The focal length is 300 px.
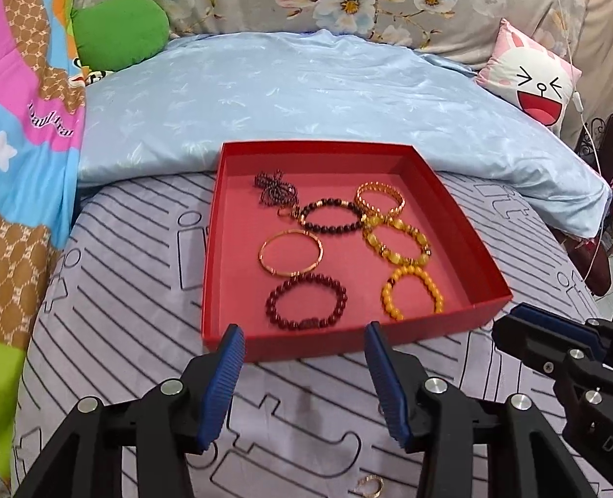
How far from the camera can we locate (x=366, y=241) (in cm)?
30.3

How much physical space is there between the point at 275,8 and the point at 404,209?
2.974 feet

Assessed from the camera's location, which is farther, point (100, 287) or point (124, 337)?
point (100, 287)

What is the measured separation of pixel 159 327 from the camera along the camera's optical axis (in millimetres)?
219

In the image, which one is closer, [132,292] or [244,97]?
[132,292]

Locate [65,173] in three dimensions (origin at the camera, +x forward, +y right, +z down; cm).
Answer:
(28.7, -31.1, -9.8)

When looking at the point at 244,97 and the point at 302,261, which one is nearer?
the point at 302,261

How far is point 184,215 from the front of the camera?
0.309 metres

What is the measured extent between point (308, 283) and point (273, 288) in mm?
31

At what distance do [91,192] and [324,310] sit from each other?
339mm

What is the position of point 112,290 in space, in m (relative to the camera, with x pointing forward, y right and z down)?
(0.234, -0.180, 0.038)

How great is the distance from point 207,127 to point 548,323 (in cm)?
41.6

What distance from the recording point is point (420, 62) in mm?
826

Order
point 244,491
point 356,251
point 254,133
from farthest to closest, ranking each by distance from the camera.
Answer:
point 254,133
point 356,251
point 244,491

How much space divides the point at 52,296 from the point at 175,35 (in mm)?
987

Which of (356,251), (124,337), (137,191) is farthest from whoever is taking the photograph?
(137,191)

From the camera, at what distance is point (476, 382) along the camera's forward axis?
20.5cm

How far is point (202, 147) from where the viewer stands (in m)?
0.333

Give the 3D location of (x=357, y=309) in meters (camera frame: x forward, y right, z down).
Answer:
(0.247, 0.043, 0.051)

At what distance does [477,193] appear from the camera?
39.0 centimetres

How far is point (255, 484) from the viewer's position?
15.0 cm

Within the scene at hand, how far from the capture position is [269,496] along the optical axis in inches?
5.70

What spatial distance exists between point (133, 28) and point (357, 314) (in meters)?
0.959
